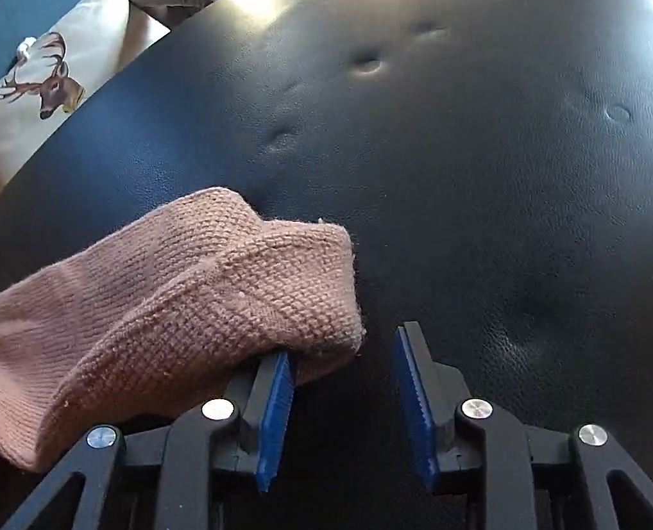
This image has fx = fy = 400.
Prompt: Tell me how far into the scene the surface at (x=645, y=167) sits, measured from the camera.
(a) 0.213 m
(b) 0.139 m
Response: (b) 0.139 m

Prompt: What's the camera's distance to the surface at (x=294, y=131)?
(a) 0.213 m
(b) 0.457 m
(c) 0.981 m
Response: (a) 0.213 m

Prompt: what is the distance from camera to the surface at (x=8, y=206) minus the distance to the surface at (x=416, y=102)
(a) 0.411 m
(b) 0.200 m
(c) 0.845 m
(d) 0.097 m
Response: (d) 0.097 m

Prompt: The surface at (x=8, y=206) to the surface at (x=645, y=167), how far?
(a) 0.191 m
(b) 0.308 m
(c) 0.498 m
Response: (c) 0.498 m

Prompt: I'd like the distance from the camera to the surface at (x=444, y=81).
(a) 0.100 m
(b) 0.142 m
(c) 0.070 m
(d) 0.201 m
Response: (d) 0.201 m

Prompt: How far from the camera would you say the surface at (x=423, y=138) is?
(a) 0.019 m
(b) 0.086 m
(c) 0.040 m
(d) 0.184 m
Response: (d) 0.184 m

Prompt: What's the camera depth reading for the surface at (x=498, y=398)?
(a) 0.067 m
(b) 0.121 m
(c) 0.219 m
(d) 0.037 m
Response: (b) 0.121 m

